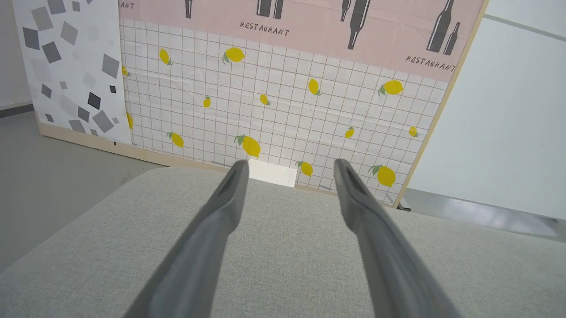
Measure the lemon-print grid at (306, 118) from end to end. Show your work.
Real size ≈ 120.4 cm
Endpoints: (127, 78), (421, 144)
Size in the image = √((421 − 127)² + (144 − 78)²) = 301 px
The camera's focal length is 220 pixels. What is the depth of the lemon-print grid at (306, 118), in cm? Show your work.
Distance = focal length × real size / size in the image = 220 × 120.4 / 301 = 88.0 cm
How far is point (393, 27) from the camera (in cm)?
69.8
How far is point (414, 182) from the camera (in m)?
1.078
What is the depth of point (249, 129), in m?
0.903
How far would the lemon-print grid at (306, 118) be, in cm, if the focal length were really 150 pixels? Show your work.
Distance = focal length × real size / size in the image = 150 × 120.4 / 301 = 60.0 cm
